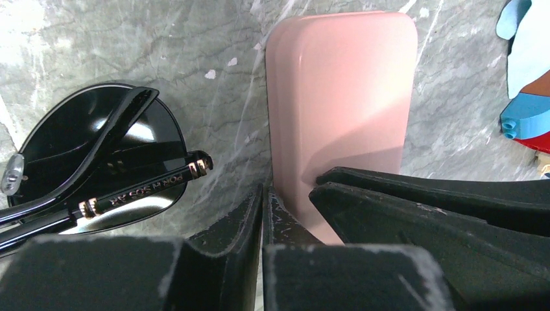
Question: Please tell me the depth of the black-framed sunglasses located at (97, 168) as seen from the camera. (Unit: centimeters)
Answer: Maybe 9.3cm.

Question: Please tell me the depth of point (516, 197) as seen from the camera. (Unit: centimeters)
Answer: Maybe 10.0cm.

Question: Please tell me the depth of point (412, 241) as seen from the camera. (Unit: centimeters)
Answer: Maybe 9.8cm.

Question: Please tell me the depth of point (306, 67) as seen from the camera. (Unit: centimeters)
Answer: Maybe 10.3cm.

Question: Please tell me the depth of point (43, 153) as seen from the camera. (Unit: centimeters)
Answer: Maybe 9.4cm.

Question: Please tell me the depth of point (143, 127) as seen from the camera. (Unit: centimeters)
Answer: Maybe 9.9cm.

